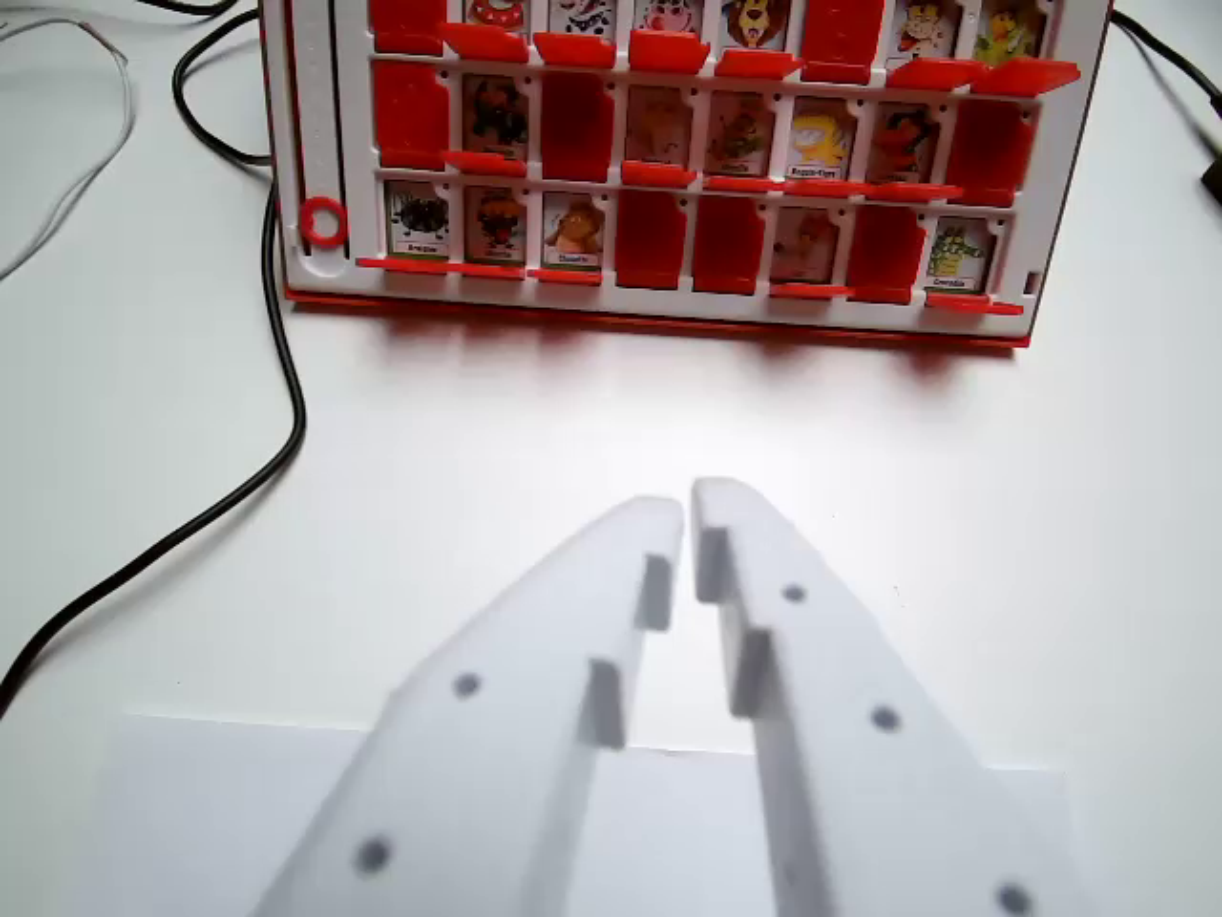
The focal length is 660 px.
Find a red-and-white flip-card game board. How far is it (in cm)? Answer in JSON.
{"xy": [659, 304], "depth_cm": 27.5}
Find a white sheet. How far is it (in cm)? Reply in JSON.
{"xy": [191, 803], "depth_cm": 19.5}
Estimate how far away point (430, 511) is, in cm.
24.3
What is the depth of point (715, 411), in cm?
26.6
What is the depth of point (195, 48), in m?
0.35
